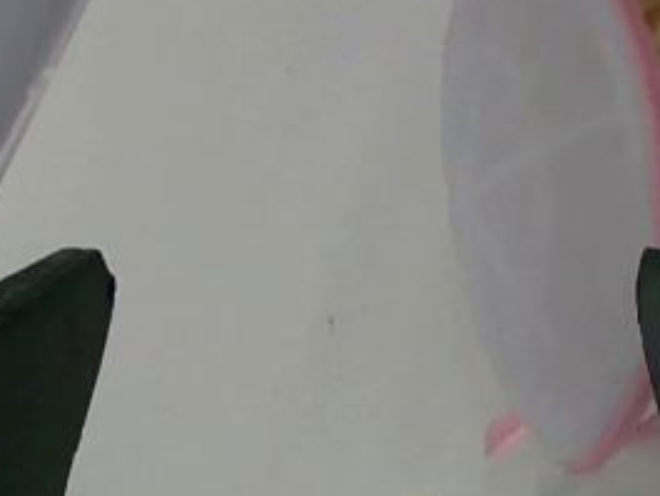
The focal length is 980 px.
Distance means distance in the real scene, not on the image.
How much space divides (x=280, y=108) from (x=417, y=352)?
0.514 feet

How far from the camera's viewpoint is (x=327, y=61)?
19.29 inches

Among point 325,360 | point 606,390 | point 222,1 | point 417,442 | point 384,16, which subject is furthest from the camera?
point 222,1

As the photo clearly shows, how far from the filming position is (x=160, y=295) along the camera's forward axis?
507 mm

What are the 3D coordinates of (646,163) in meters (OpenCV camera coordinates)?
(0.077, -0.020, 0.230)

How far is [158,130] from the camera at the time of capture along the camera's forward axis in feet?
1.793

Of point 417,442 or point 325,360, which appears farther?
point 325,360

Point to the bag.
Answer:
(551, 170)

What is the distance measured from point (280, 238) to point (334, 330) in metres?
0.059

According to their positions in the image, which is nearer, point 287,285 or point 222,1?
point 287,285

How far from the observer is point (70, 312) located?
0.456 ft

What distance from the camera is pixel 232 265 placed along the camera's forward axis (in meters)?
0.486

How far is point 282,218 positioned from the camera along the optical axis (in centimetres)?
47.6

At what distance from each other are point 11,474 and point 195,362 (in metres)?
0.362

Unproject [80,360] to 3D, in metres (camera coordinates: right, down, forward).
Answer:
(-0.035, 0.016, 0.143)

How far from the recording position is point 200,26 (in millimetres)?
553

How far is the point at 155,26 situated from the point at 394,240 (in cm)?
23.2

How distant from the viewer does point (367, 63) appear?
1.556 ft
